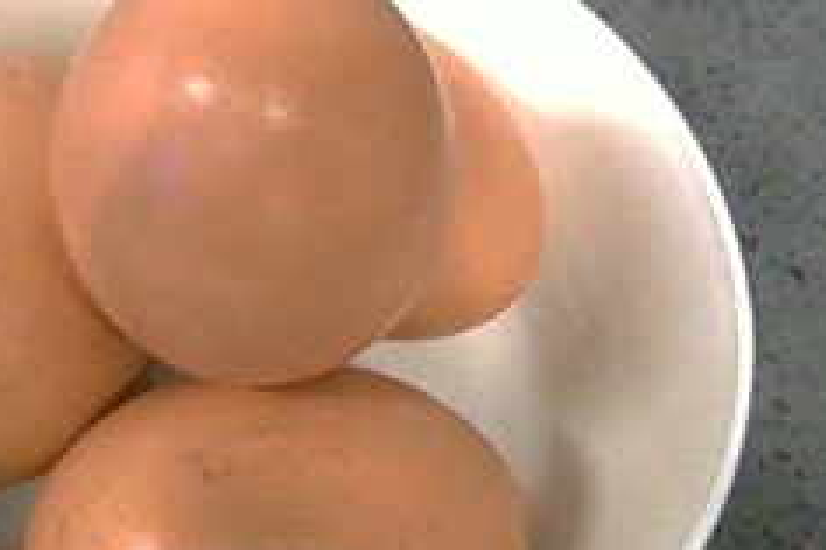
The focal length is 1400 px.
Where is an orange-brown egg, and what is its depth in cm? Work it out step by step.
Location: (253, 145)
Edge pixels: (54, 164), (449, 164)
Size in the image = 449 - 54 = 395 px
Actual size: about 3.9 cm
Depth = focal length * actual size / size in the image = 1400 * 3.9 / 395 = 13.8 cm
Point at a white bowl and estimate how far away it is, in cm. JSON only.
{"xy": [603, 383], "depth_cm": 17.6}
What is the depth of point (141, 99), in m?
0.129
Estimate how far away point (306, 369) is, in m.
0.145
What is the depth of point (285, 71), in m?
0.127
